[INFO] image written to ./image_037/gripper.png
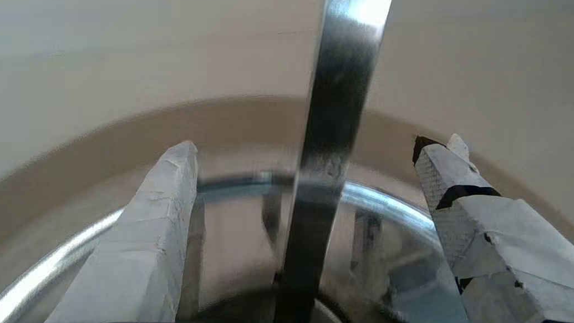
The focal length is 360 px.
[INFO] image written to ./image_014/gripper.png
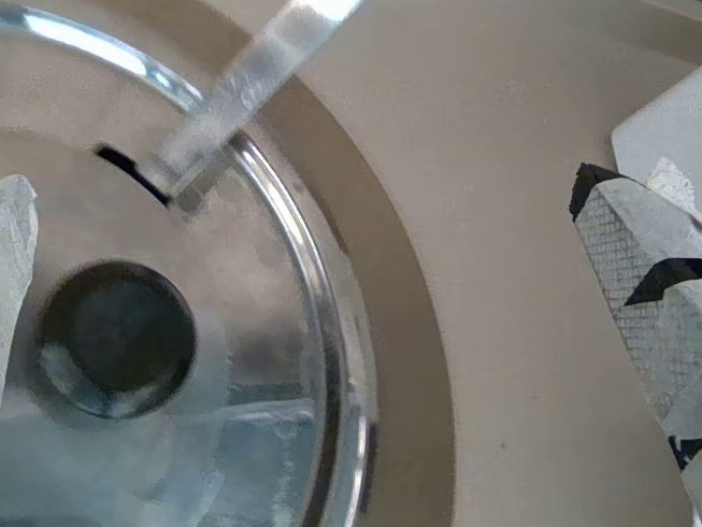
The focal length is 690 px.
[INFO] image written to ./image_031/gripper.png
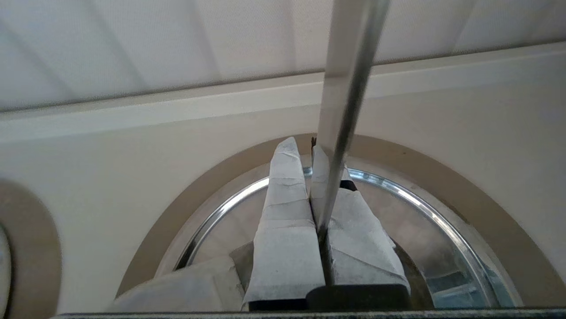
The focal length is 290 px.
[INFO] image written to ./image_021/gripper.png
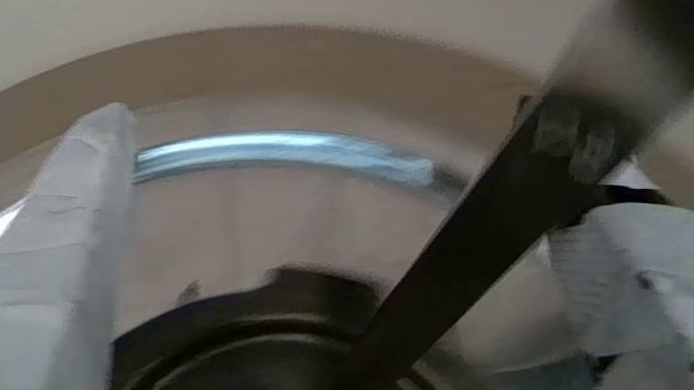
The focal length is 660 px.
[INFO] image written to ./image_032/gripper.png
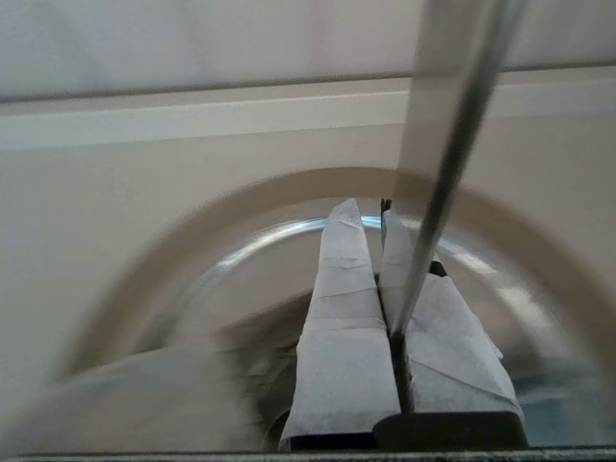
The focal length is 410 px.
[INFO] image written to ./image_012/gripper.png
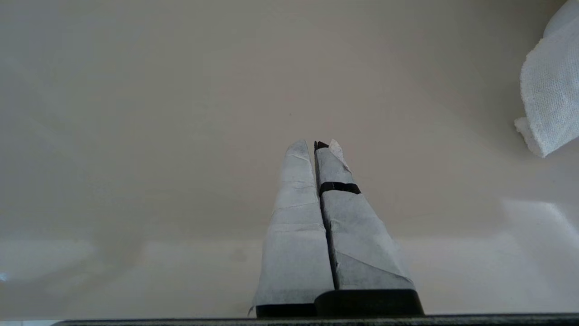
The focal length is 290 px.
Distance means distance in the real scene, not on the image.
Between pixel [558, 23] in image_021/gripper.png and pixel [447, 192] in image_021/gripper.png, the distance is 0.077 m.
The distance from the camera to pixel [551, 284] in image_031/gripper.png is 0.192 m.
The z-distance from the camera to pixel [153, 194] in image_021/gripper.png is 0.175 m.
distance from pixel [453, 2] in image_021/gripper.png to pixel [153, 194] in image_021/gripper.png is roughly 0.116 m
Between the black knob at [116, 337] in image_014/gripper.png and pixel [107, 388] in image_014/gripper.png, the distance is 0.015 m.
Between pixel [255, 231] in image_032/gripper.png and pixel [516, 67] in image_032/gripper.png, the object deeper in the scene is pixel [516, 67] in image_032/gripper.png.
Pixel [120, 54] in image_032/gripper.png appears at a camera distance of 0.295 m.
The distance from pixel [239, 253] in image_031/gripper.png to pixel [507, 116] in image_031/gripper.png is 0.286 m.
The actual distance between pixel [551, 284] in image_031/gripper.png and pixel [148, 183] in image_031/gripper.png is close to 0.323 m.
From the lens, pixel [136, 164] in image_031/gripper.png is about 0.280 m away.
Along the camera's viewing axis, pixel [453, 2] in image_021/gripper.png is 0.216 m out.
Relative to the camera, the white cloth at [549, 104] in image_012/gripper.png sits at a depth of 0.167 m.
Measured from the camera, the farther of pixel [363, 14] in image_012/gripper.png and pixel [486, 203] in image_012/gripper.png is pixel [363, 14] in image_012/gripper.png.
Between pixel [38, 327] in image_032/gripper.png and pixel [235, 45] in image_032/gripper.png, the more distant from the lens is pixel [235, 45] in image_032/gripper.png.
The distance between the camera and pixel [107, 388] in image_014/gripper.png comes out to 0.194 m.
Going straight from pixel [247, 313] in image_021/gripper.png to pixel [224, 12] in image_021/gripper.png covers 0.101 m.
